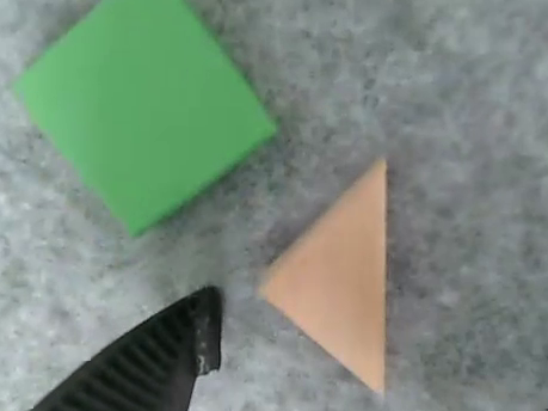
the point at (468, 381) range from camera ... 12.0 cm.
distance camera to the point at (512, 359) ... 11.8 cm.
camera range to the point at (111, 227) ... 11.5 cm.
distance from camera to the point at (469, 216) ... 10.9 cm.
